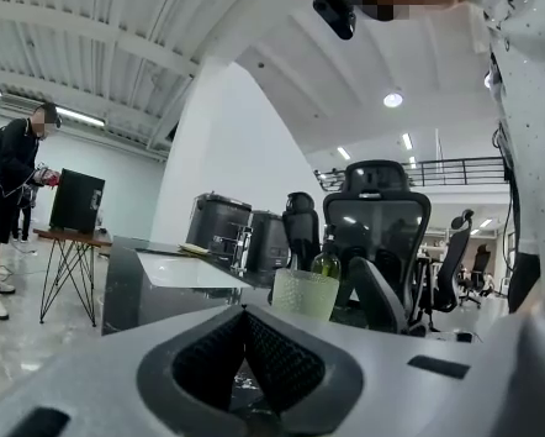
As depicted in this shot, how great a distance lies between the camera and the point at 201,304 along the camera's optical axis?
31.1cm

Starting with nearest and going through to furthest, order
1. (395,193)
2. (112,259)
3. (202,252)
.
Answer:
1. (112,259)
2. (395,193)
3. (202,252)

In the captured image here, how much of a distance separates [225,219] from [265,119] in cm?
205.6

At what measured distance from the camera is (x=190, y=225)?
1846 mm

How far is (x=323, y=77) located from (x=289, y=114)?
1.21 meters

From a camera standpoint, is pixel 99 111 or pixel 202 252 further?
pixel 99 111

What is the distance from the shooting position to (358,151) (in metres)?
4.56

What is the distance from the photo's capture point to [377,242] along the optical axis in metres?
0.91

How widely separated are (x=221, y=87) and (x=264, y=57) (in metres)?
1.34

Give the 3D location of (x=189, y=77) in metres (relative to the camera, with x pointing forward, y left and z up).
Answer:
(1.869, 1.003, 1.820)

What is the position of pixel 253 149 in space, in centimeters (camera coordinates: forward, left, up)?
(267.7, 27.0, 102.8)

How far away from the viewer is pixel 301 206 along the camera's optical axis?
1.65 metres

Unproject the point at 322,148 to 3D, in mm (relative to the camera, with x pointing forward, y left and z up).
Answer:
(4867, -1379, 1869)

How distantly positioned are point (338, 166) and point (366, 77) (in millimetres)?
2714

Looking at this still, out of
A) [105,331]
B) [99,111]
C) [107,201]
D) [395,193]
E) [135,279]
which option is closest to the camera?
[105,331]

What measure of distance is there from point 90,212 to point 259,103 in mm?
2886

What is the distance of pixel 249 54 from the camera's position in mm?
2286

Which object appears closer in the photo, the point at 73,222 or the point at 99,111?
the point at 73,222

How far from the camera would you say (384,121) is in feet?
11.48

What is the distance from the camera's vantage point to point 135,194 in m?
3.94

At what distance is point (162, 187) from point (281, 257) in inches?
69.24

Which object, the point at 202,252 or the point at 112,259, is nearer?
the point at 112,259

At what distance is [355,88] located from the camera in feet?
9.23
